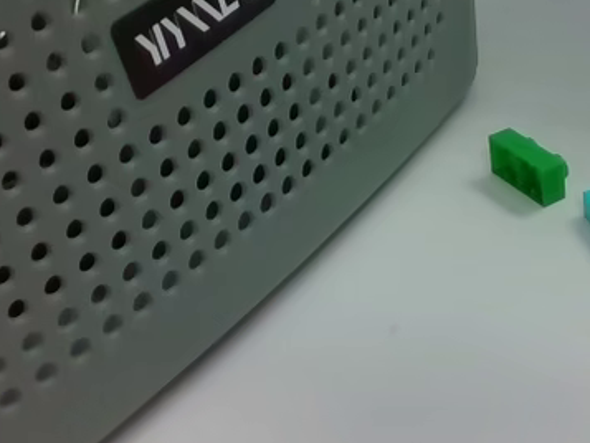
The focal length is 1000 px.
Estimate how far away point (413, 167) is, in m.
0.384
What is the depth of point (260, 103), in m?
0.292
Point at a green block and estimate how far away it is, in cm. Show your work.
Pixel: (521, 162)
Edges: (490, 140), (564, 190)
Span in pixels = √((564 - 490)² + (190 - 140)²) = 89 px
True span ≈ 3.3 cm
Distance from the camera = focal length · true span / span in pixels = 1000 · 3.3 / 89 = 37.1 cm
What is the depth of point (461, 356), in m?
0.292
